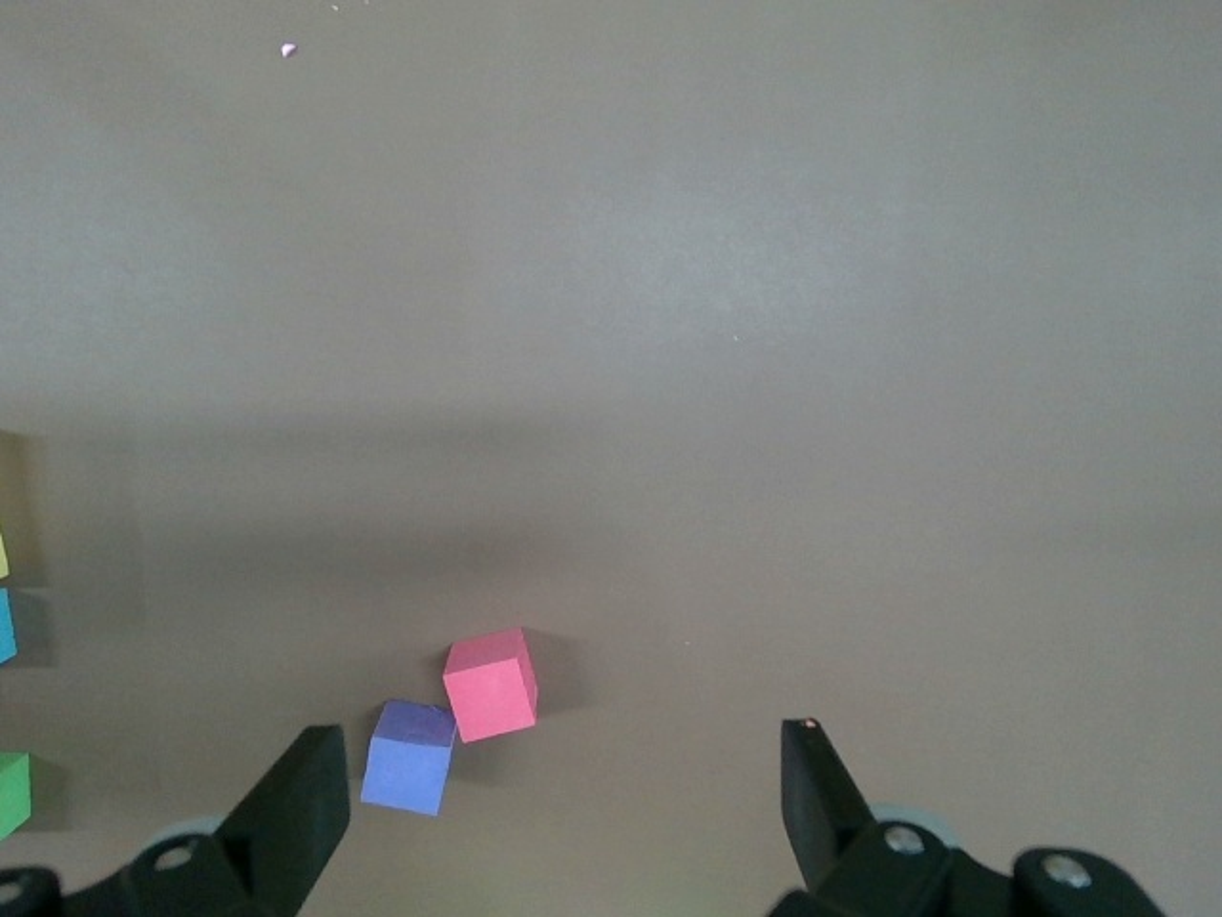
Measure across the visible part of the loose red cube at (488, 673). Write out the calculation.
Actual size ≈ 8.0 cm
Edge pixels: (479, 636), (503, 734)
Size in pixels = √((503 − 479)² + (734 − 636)²) = 101 px
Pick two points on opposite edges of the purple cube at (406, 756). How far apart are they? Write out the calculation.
Actual size ≈ 6.2 cm
Edge pixels: (369, 749), (448, 764)
Size in pixels = √((448 − 369)² + (764 − 749)²) = 80 px
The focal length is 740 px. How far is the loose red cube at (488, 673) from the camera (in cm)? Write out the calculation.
Depth = focal length × actual size ÷ size in pixels = 740 × 8.0 ÷ 101 = 58.6 cm
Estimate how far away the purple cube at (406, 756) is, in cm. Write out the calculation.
Depth = focal length × actual size ÷ size in pixels = 740 × 6.2 ÷ 80 = 57.4 cm
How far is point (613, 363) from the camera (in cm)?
58.4
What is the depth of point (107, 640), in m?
0.610
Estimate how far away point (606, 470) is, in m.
0.599
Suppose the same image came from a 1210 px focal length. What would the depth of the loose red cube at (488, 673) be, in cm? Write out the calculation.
Depth = focal length × actual size ÷ size in pixels = 1210 × 8.0 ÷ 101 = 95.8 cm
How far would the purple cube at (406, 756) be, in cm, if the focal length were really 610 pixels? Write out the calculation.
Depth = focal length × actual size ÷ size in pixels = 610 × 6.2 ÷ 80 = 47.3 cm
